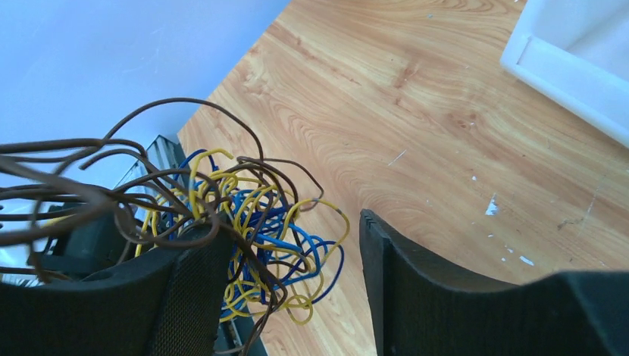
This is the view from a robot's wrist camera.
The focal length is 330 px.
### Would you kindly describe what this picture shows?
A tangled bundle of brown, yellow and blue wires is by a black gripper finger above a wood-grain surface, with part of a white container at the upper right.

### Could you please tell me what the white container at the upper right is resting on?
The white container is on the wood-grain surface.

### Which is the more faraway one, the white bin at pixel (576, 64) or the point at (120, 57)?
The point at (120, 57) sits farther back.

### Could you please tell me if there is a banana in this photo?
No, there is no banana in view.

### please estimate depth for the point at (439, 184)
Roughly 27.3 centimeters.

